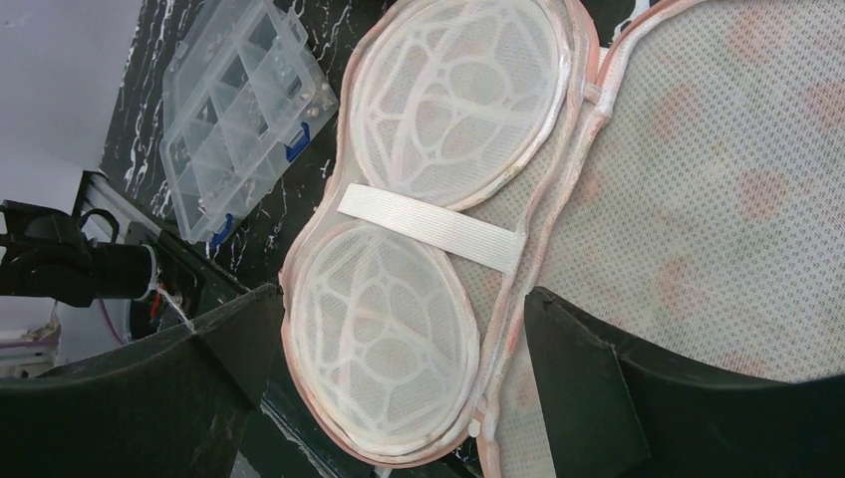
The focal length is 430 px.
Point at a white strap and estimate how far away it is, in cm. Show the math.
Pixel: (488, 244)
Edges: (425, 242), (438, 206)
Size in pixels = √((438 - 425)² + (242 - 206)²) = 38 px
True size ≈ 2.2 cm
Depth = focal length · true size / size in pixels = 430 · 2.2 / 38 = 24.9 cm
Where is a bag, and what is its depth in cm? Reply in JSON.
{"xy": [670, 216], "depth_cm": 21.0}
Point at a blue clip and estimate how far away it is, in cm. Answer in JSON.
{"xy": [291, 149], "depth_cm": 34.4}
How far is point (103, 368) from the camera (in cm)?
7.4
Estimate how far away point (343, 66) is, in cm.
36.0
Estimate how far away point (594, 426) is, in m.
0.091
